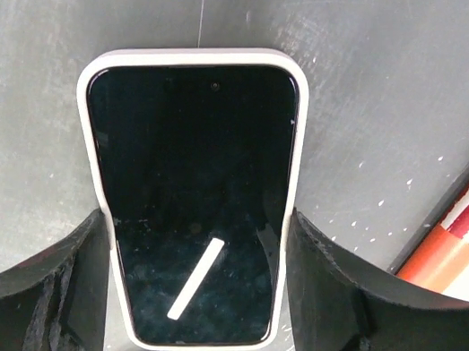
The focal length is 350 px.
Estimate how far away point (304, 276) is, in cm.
10.7
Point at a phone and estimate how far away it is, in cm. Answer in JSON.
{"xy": [194, 131], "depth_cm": 12.2}
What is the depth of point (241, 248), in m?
0.151
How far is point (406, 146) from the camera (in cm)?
14.4
